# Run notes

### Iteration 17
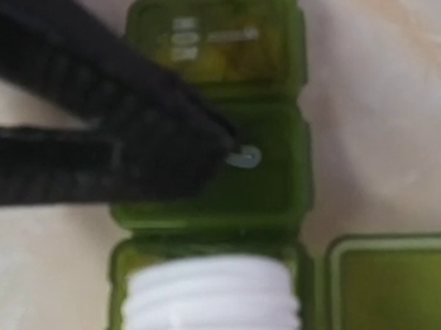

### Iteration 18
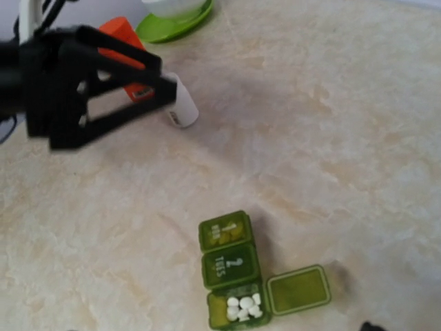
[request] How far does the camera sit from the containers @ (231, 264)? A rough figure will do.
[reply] roughly 25 cm
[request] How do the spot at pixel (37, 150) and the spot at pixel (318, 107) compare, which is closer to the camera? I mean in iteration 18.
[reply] the spot at pixel (318, 107)
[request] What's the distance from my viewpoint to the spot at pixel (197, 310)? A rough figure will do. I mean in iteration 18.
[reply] roughly 26 cm
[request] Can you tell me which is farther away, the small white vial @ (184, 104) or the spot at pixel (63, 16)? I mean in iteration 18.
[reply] the spot at pixel (63, 16)
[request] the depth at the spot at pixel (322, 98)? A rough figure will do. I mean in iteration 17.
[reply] roughly 16 cm
